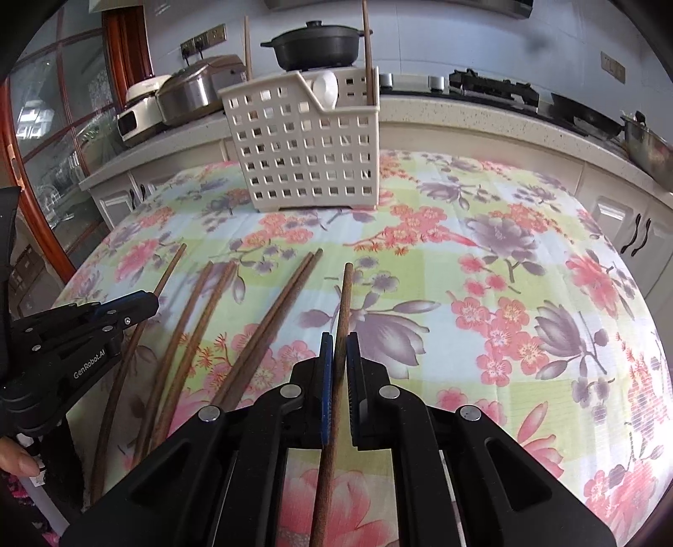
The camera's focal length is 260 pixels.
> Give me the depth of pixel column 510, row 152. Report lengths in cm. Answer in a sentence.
Pixel column 510, row 152 appears at a camera distance of 33.4 cm.
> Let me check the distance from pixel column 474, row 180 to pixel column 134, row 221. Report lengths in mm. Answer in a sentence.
The segment joining pixel column 474, row 180 and pixel column 134, row 221 has a length of 550 mm.
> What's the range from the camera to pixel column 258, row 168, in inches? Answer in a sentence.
The camera is separated from pixel column 258, row 168 by 9.6 in.
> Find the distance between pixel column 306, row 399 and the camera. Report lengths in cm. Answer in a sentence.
From the viewpoint of this photo, pixel column 306, row 399 is 7.6 cm away.
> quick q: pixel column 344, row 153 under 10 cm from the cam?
no
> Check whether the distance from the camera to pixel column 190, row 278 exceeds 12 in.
no
